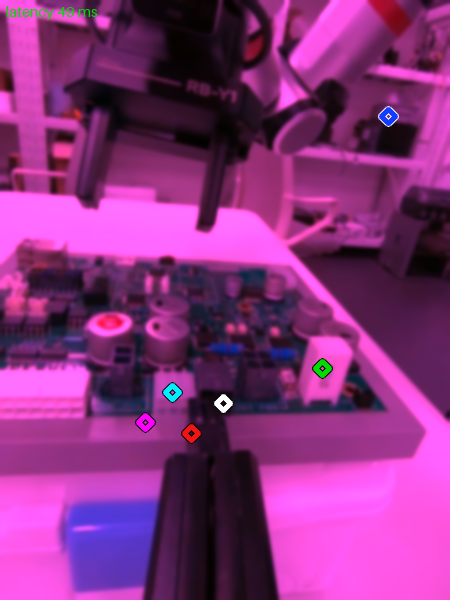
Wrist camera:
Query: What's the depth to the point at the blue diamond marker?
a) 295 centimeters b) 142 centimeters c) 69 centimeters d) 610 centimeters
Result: a
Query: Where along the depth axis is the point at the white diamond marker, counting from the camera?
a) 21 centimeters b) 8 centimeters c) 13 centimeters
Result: c
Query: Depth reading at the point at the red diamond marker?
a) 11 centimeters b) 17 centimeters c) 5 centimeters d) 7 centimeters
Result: a
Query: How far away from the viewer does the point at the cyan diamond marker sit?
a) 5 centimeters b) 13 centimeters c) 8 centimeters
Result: b
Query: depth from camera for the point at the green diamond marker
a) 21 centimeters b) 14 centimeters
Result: b
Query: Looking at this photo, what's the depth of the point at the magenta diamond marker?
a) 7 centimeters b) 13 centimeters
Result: b
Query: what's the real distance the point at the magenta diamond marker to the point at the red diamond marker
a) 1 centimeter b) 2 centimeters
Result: b
